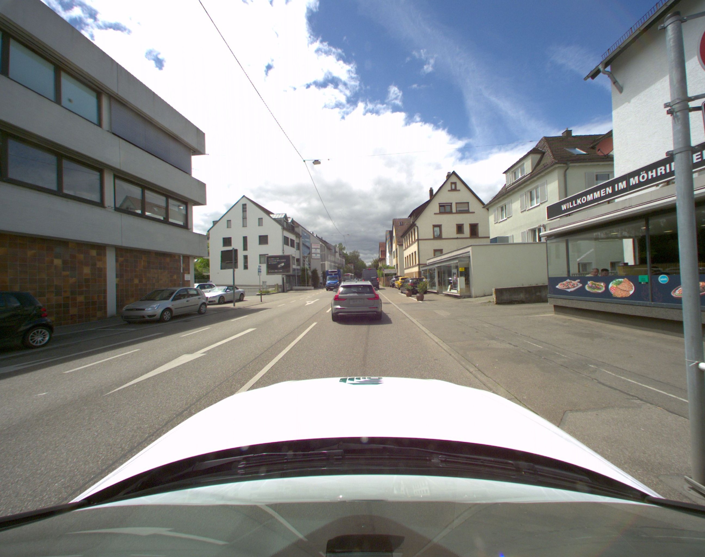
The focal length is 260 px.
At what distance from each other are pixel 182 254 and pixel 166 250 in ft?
3.96

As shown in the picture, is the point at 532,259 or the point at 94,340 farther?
the point at 532,259

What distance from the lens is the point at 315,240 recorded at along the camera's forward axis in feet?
184

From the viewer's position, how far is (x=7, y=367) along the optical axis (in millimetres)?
5377

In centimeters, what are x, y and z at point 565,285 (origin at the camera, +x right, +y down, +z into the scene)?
(654, 28, 828)

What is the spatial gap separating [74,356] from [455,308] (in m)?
12.5

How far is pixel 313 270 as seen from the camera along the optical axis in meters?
52.6

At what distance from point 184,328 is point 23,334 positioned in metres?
3.55

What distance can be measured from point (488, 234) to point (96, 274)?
33190 millimetres

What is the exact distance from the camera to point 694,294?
5109 millimetres

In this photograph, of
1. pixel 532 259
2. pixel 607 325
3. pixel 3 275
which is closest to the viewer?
pixel 607 325

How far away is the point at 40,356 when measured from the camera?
619 cm

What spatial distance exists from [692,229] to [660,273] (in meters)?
3.10

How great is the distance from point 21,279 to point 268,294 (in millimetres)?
22342

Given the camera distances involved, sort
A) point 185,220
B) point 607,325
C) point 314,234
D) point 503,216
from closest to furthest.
point 607,325 → point 185,220 → point 503,216 → point 314,234

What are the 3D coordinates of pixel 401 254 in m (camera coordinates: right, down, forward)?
(7.83, -3.95, 46.71)

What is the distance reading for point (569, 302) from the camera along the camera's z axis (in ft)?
26.9

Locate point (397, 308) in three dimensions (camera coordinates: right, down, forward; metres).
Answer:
(1.98, 1.56, 13.06)

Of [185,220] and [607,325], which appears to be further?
[185,220]

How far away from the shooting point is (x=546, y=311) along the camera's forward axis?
385 inches

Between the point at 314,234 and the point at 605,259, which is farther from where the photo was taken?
the point at 314,234

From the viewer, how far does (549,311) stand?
9.64m

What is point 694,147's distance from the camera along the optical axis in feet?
5.85
